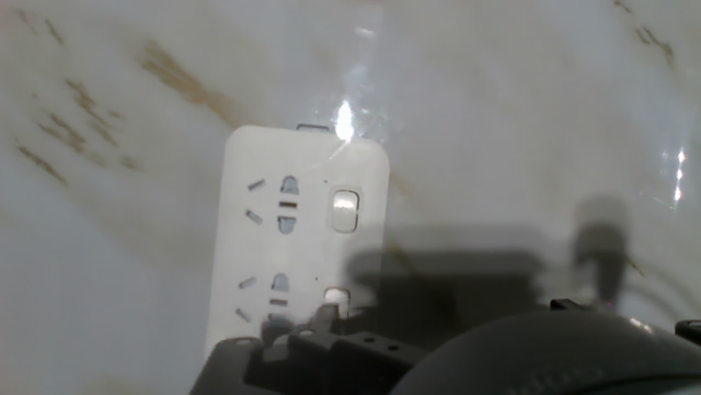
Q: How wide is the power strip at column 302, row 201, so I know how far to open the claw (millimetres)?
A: 72 mm.
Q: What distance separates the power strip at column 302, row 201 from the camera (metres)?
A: 0.217 m.
